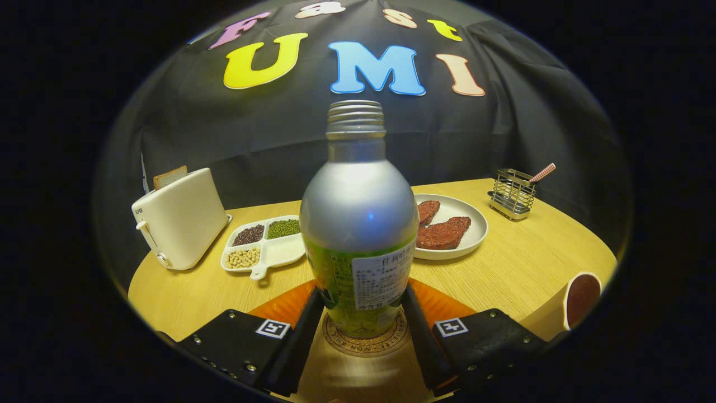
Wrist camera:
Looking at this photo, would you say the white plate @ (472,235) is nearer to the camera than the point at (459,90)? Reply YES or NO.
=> YES
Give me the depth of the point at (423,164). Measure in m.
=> 0.602 m
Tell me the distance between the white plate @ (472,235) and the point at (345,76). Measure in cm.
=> 59.6 cm
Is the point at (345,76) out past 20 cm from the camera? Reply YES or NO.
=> YES
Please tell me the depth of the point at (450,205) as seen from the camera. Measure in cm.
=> 34.6 cm
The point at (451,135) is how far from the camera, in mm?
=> 582 mm
